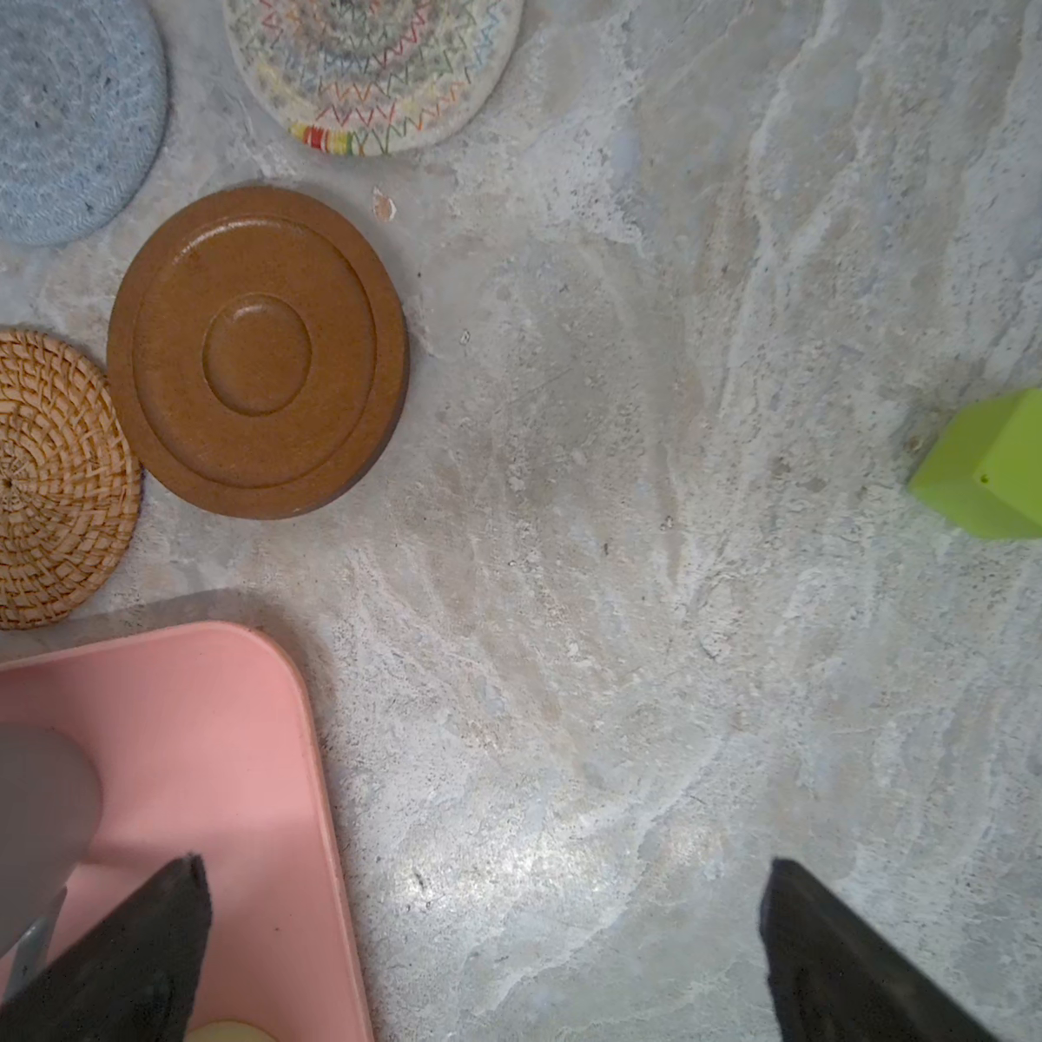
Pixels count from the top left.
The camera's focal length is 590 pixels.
Which is smaller in the real world: the brown wooden coaster at (260, 334) or the green cube at (1018, 461)?
Answer:
The green cube
If you use the brown wooden coaster at (260, 334) as a reference, is the blue-grey knit round coaster at (28, 84) on the left or the right in the photo?
Answer:
Left
Horizontal position check: is the patterned coaster at (375, 77) right or left of the green cube at (1018, 461) in the image?
Answer:
Left
To land on the brown wooden coaster at (260, 334), should the blue-grey knit round coaster at (28, 84) move up or down on screen?
Answer:
Down
